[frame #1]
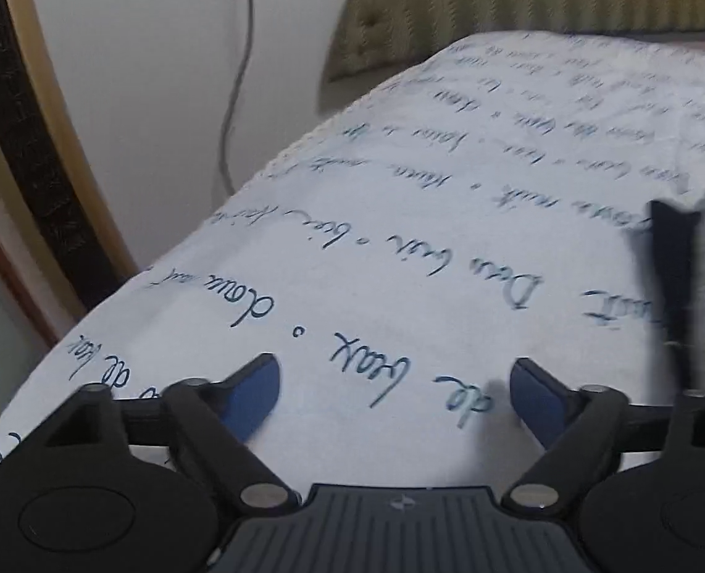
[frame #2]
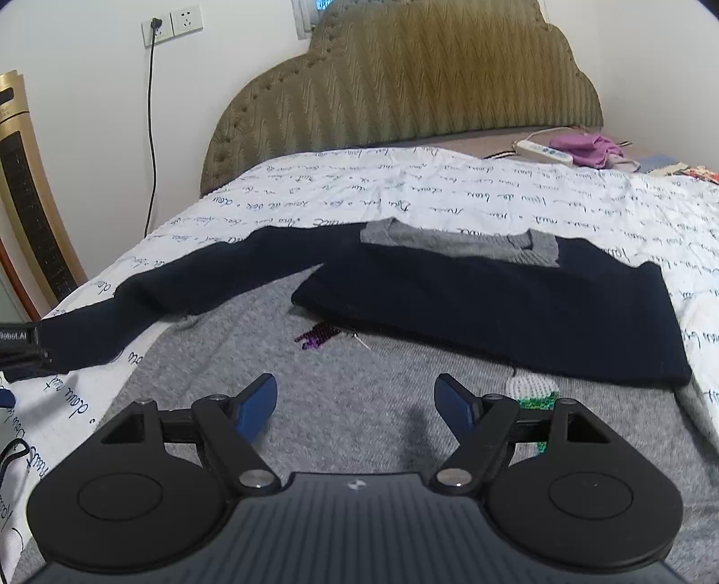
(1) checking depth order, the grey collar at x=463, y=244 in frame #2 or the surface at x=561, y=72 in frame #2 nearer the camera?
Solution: The grey collar at x=463, y=244 in frame #2.
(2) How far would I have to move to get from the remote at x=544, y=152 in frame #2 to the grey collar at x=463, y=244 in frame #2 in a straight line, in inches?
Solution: About 26.5 in.
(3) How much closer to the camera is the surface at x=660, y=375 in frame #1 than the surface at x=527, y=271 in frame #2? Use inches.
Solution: 4.0 in.
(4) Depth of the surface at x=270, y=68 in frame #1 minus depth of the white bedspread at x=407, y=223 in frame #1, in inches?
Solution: About 16.8 in.
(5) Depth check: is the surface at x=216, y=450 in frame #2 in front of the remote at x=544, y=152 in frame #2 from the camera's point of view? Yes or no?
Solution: Yes.
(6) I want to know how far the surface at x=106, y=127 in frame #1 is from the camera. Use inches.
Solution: About 25.1 in.
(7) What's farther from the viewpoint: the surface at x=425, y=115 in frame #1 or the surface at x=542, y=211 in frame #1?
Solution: The surface at x=425, y=115 in frame #1.
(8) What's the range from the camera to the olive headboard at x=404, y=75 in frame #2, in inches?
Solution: About 34.6 in.
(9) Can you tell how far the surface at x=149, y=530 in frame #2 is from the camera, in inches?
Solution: About 1.4 in.
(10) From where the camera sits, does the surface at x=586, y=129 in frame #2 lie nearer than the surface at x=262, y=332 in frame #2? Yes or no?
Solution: No.
